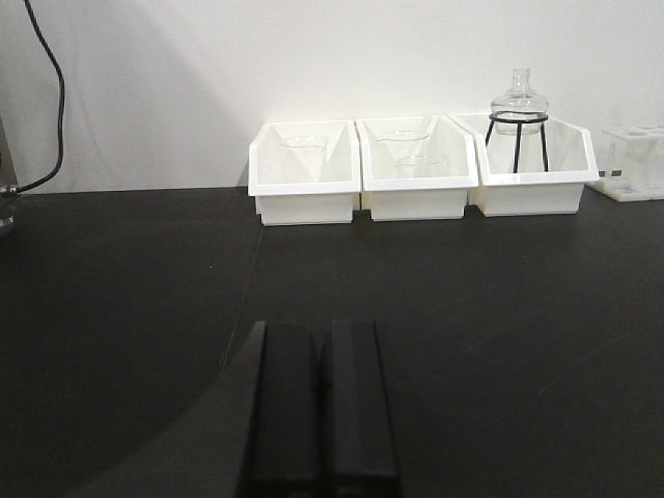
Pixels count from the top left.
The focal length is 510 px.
Along the viewing direction, how far away is the spot at (x=589, y=261)?
1. 57.7 cm
2. 95.6 cm
Answer:
1
Along the viewing direction, how far away is the spot at (x=441, y=155)?
1. 79.3 cm
2. 36.7 cm
Answer:
1
Need depth of the spot at (x=181, y=299) from the camera.
1. 75.8 cm
2. 54.0 cm
3. 38.5 cm
4. 106.3 cm
Answer:
2
Can you tell me whether the spot at (x=295, y=131) or the spot at (x=519, y=117) is closer to the camera?
1. the spot at (x=519, y=117)
2. the spot at (x=295, y=131)
Answer:
1
Between the spot at (x=112, y=79) and the spot at (x=295, y=131), how far is it?
1. 64.2 cm
2. 31.3 cm
Answer:
2
Q: distance between the spot at (x=441, y=155) and the spot at (x=519, y=117)?
1. 23.8 cm
2. 12.7 cm
Answer:
2
depth of the spot at (x=371, y=28)
1. 82.4 cm
2. 58.2 cm
Answer:
1
